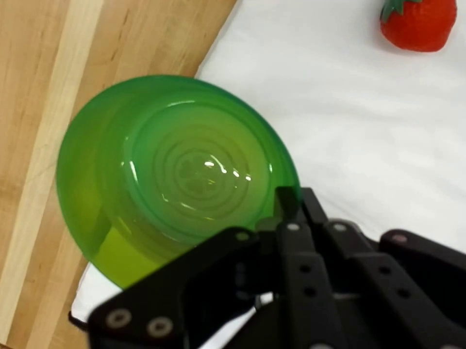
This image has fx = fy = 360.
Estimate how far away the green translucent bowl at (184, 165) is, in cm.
19.5
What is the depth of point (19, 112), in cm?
33.8
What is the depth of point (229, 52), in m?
0.29
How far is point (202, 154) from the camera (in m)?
0.20
